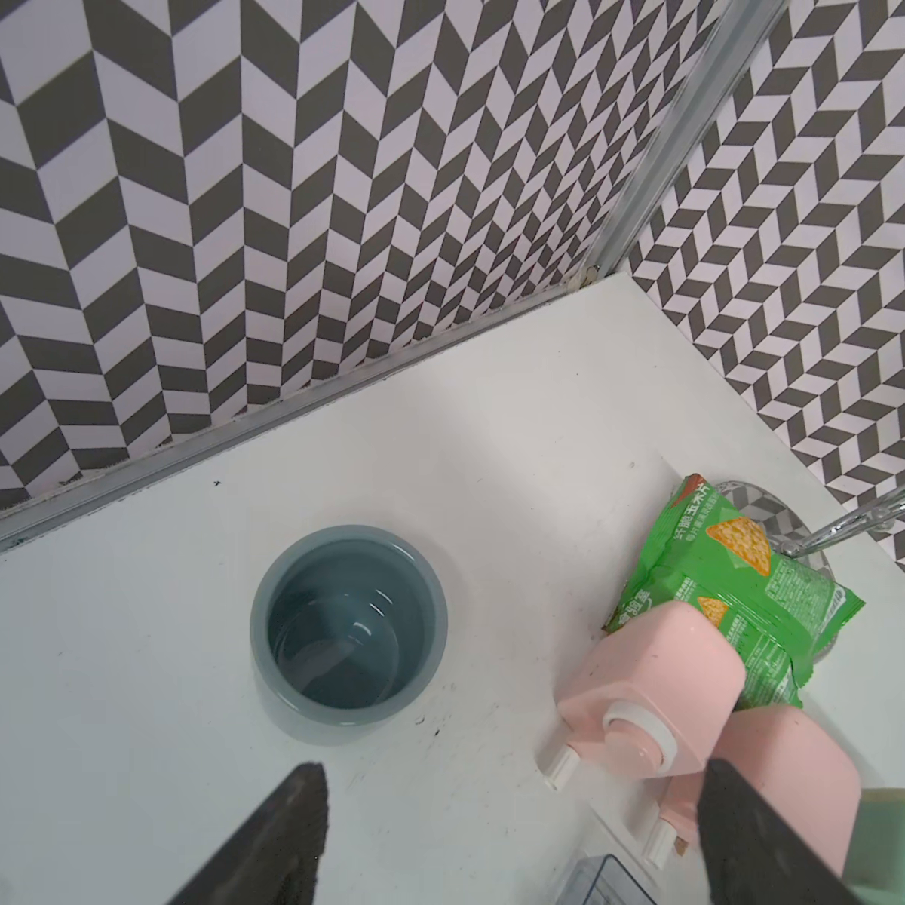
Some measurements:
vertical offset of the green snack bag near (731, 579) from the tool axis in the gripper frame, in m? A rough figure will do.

Go 0.11 m down.

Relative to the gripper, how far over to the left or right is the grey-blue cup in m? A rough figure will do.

For the grey-blue cup: 0.07 m left.

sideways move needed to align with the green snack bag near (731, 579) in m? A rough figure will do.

It's 0.15 m right.

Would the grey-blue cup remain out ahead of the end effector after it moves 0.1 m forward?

yes

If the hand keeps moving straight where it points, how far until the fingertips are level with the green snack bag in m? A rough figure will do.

0.20 m more.

